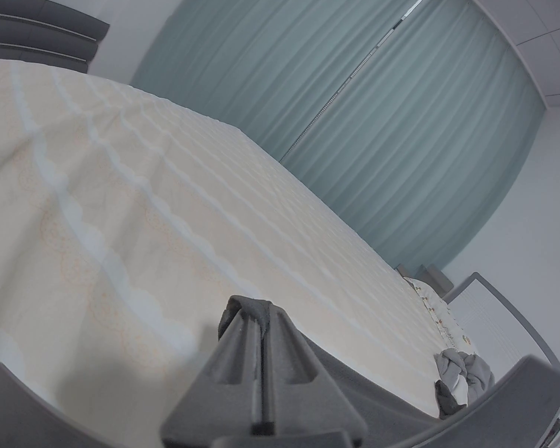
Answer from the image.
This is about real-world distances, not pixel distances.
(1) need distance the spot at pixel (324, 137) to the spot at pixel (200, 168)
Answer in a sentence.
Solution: A string stretched from the spot at pixel (324, 137) to the spot at pixel (200, 168) would measure 1.21 m.
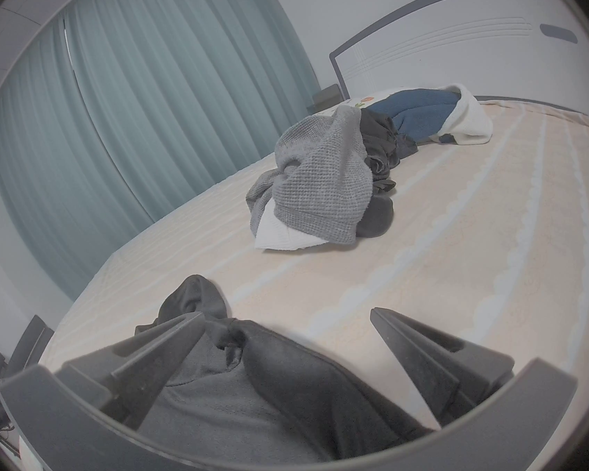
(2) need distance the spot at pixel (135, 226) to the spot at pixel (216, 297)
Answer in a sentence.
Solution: A string stretched from the spot at pixel (135, 226) to the spot at pixel (216, 297) would measure 1.55 m.
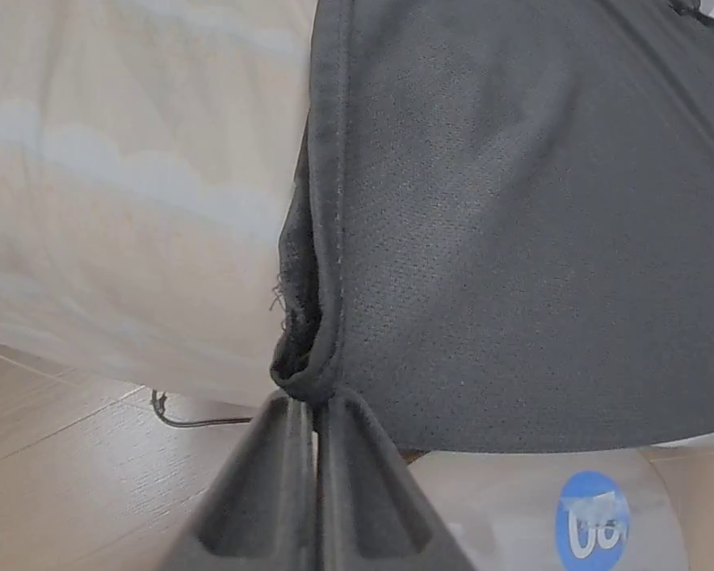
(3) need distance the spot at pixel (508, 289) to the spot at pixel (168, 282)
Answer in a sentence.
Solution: A string stretched from the spot at pixel (508, 289) to the spot at pixel (168, 282) would measure 0.12 m.
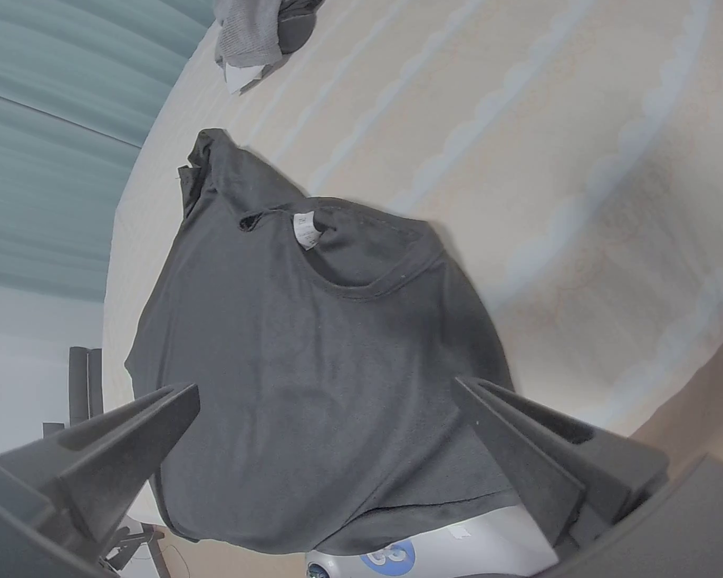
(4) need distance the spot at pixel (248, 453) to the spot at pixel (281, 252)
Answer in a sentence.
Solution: A string stretched from the spot at pixel (248, 453) to the spot at pixel (281, 252) would measure 0.19 m.
